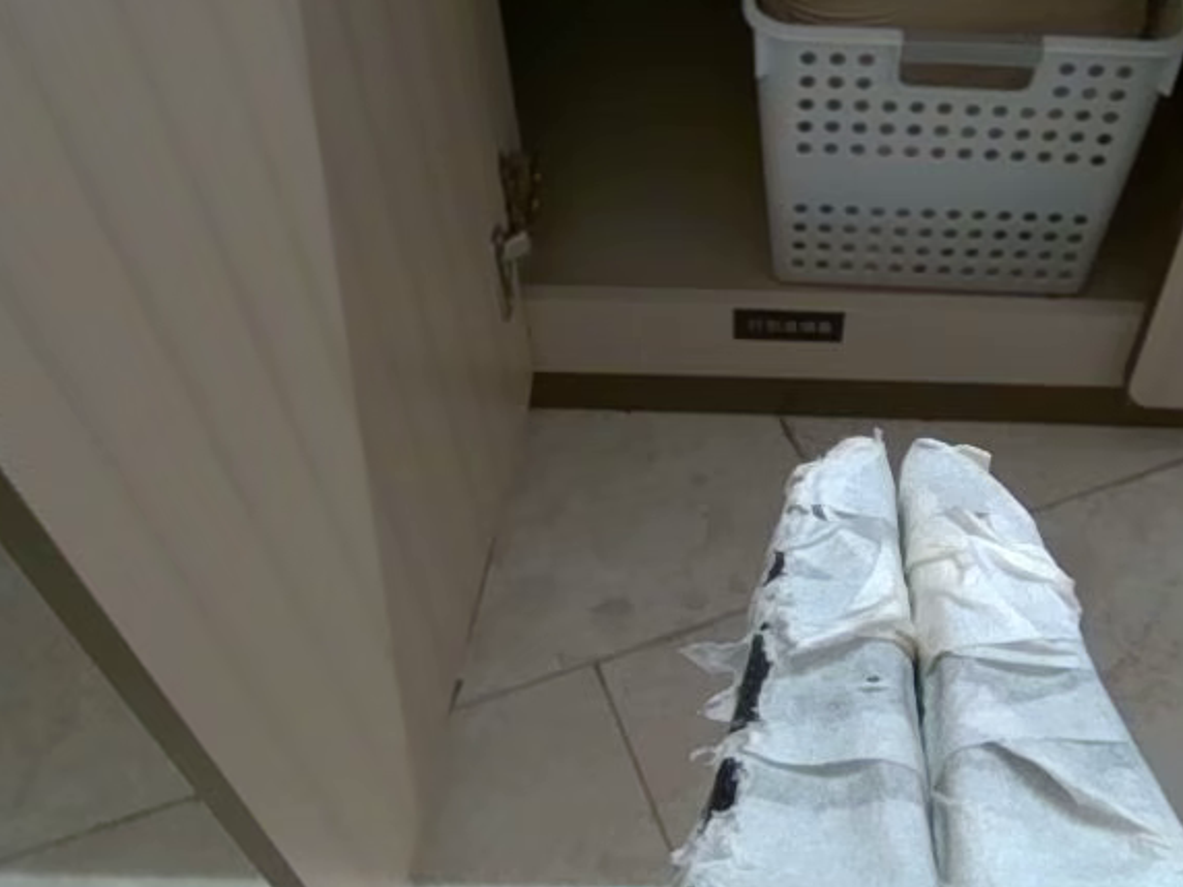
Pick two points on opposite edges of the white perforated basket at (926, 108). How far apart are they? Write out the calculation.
Physical size ≈ 24.5 cm
Endpoints: (761, 127), (1174, 81)
Size in pixels = √((1174 - 761)² + (127 - 81)²) = 416 px
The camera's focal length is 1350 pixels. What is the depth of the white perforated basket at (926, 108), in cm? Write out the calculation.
Distance from the camera = focal length · physical size / size in pixels = 1350 · 24.5 / 416 = 79.5 cm
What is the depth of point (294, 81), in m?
0.481
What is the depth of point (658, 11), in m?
1.102
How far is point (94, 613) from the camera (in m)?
0.373
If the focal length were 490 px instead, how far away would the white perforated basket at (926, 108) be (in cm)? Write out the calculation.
Distance from the camera = focal length · physical size / size in pixels = 490 · 24.5 / 416 = 28.9 cm
